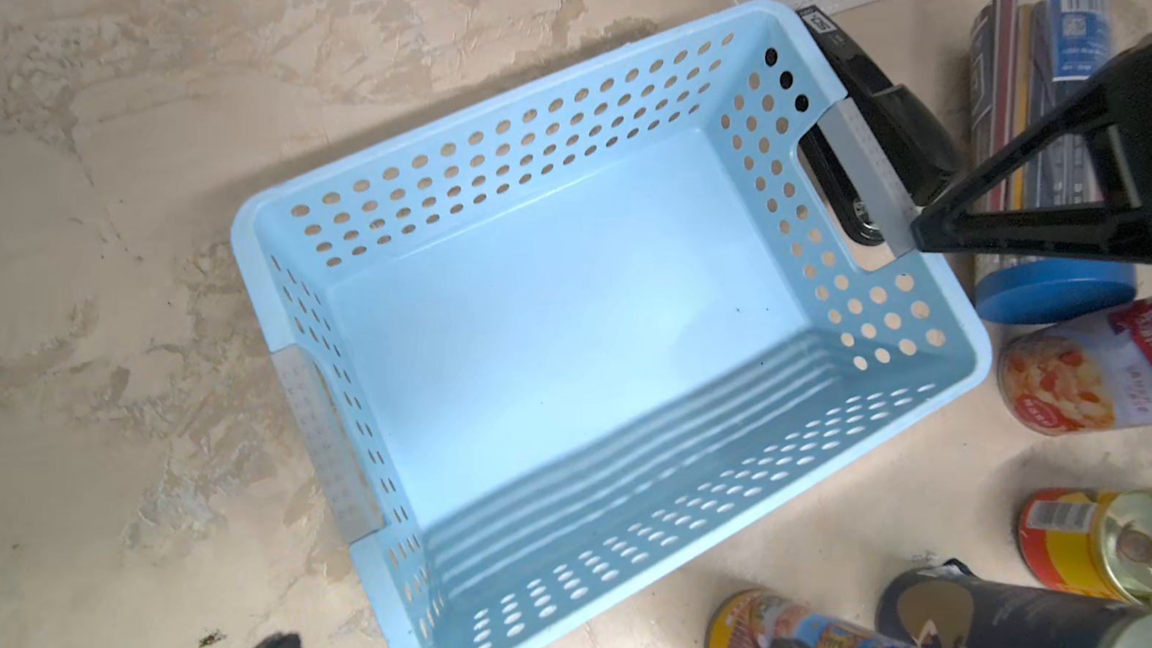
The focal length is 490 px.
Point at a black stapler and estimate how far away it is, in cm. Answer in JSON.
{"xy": [908, 125], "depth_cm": 28.4}
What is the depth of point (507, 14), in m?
0.332
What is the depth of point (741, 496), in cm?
21.8
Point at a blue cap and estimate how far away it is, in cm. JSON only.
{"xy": [1050, 286], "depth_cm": 27.8}
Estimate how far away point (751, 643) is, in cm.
23.4
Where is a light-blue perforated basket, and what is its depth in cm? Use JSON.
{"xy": [542, 325], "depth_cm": 29.4}
